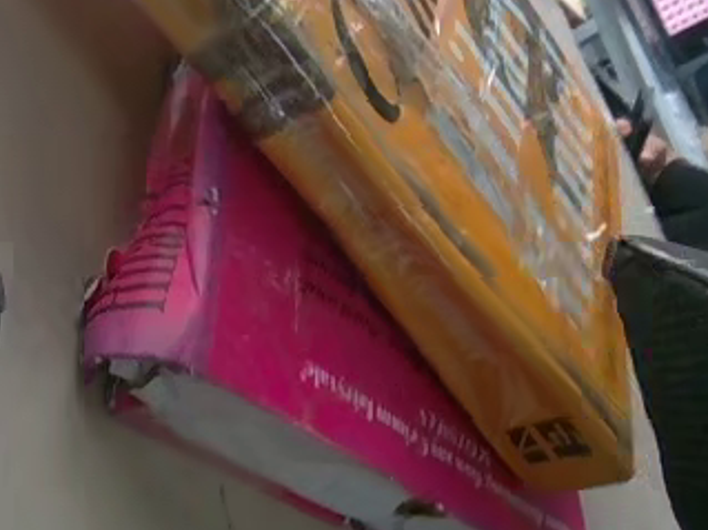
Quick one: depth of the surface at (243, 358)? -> The surface at (243, 358) sits about 13.1 cm away.
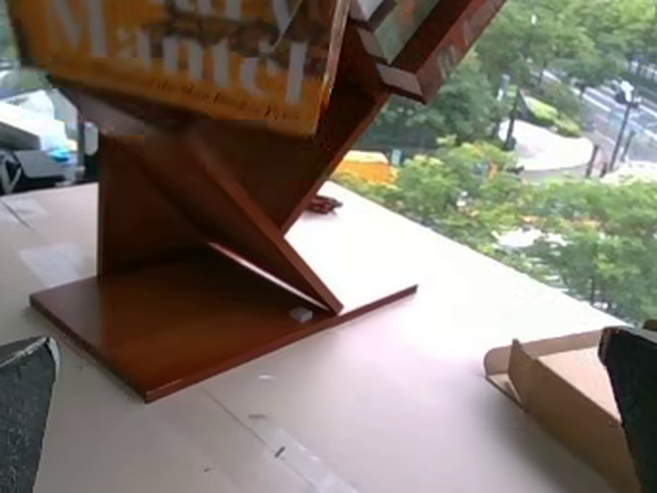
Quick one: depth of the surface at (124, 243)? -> The surface at (124, 243) sits about 56.5 cm away.
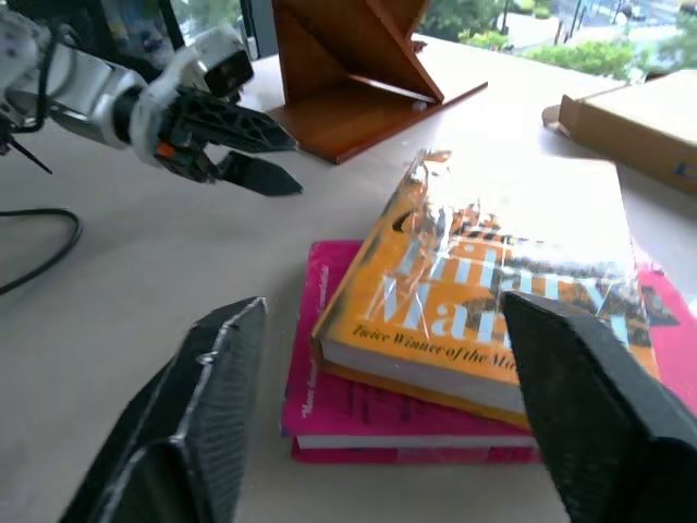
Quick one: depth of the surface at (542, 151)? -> The surface at (542, 151) sits about 45.5 cm away.
